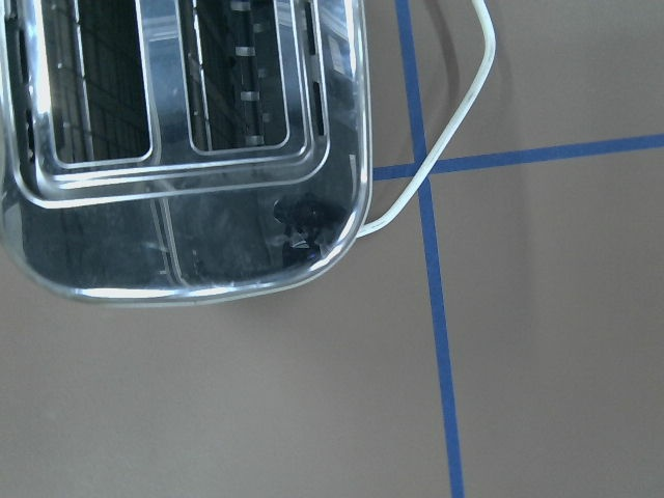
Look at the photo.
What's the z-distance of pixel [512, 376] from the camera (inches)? 14.5 in
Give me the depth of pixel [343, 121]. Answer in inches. 7.3 in
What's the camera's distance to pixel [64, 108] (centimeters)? 19.8 cm
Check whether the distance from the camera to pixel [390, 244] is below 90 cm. yes
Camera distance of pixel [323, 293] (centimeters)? 36.7 cm
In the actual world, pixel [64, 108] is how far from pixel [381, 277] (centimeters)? 23.8 cm
